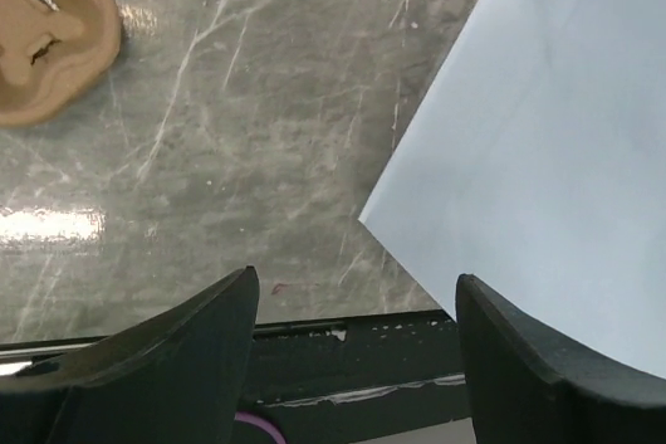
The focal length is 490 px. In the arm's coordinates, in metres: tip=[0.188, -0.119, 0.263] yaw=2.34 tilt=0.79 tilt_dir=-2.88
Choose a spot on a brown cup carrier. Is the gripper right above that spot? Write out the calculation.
Brown cup carrier: at (45, 11)
Where the gripper would land: (223, 182)
Offset right in the image ~ -0.101 m
Offset up in the image ~ 0.109 m
Image right, in the arm's axes = (cos(yaw), sin(yaw)) = (cos(2.34), sin(2.34)) = (-0.696, 0.718)
Image up, in the arm's axes = (-sin(yaw), cos(yaw)) = (-0.718, -0.696)
Move = offset right * image right + offset up * image up = -0.101 * (-0.696, 0.718) + 0.109 * (-0.718, -0.696) = (-0.008, -0.148) m
Goal = tip + move = (0.188, -0.119) + (-0.008, -0.148) = (0.180, -0.267) m
Distance to move = sqrt((-0.008)**2 + (-0.148)**2) = 0.148 m
Lined up (within 0.02 m)? 0.148 >= 0.02, so no
